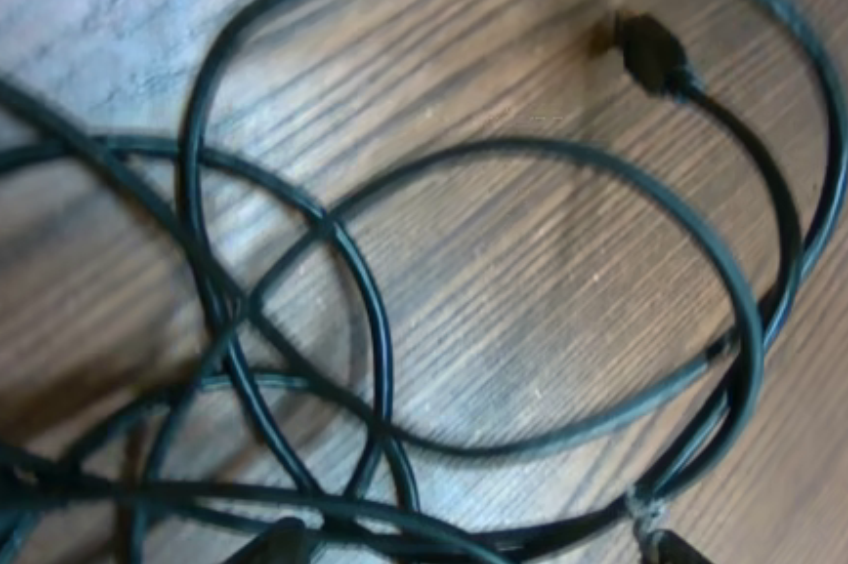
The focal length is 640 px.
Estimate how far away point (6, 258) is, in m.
0.133
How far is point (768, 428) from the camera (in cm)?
26.9
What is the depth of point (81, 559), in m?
0.149
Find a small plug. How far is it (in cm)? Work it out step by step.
Position in the image: (653, 55)
Edges: (627, 70), (678, 41)
Apparent span = √((678 - 627)² + (70 - 41)²) = 59 px
Physical span ≈ 1.7 cm
Depth = focal length · physical span / apparent span = 640 · 1.7 / 59 = 18.4 cm
